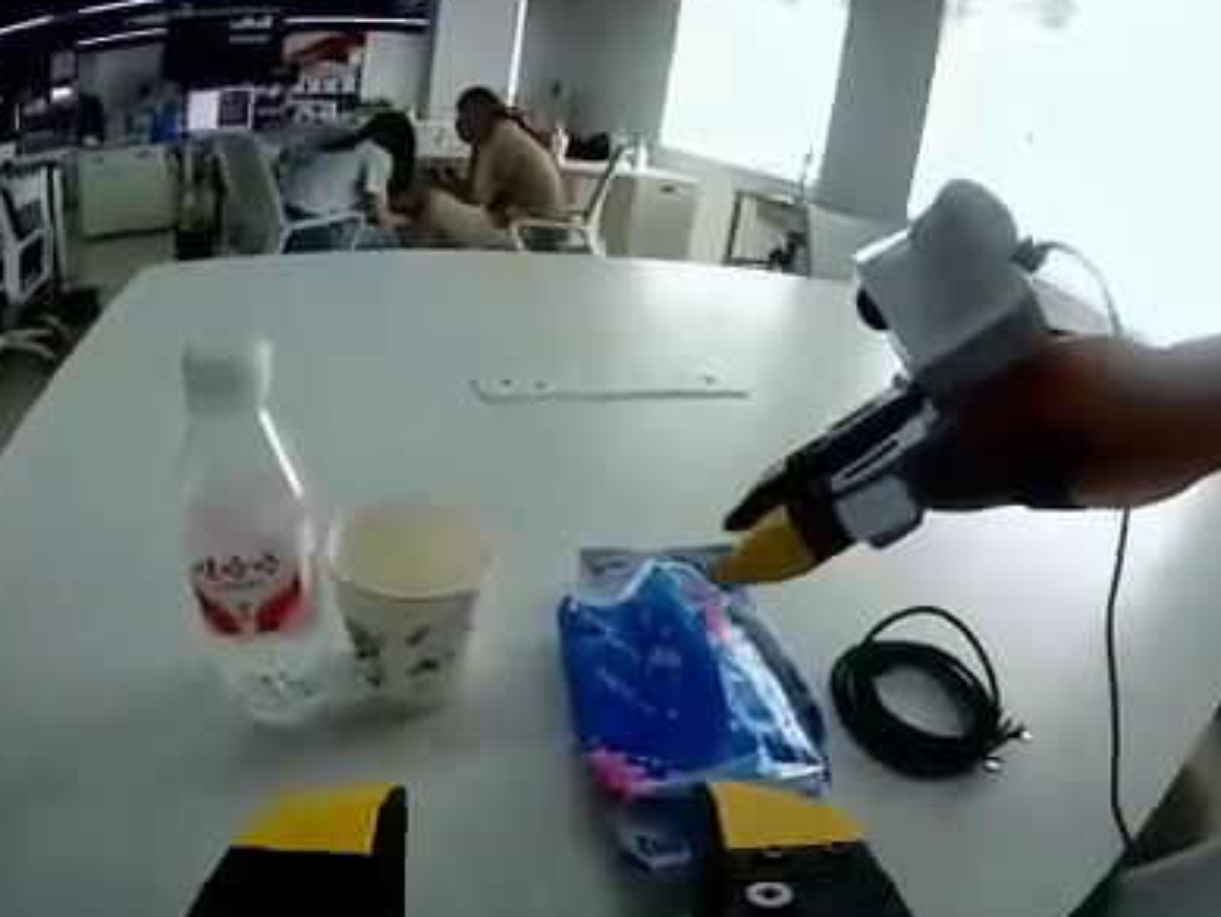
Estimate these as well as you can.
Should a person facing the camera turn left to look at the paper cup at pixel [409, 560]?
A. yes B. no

B

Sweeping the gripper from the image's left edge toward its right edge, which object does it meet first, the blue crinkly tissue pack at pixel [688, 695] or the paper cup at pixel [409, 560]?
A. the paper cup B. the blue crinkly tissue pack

A

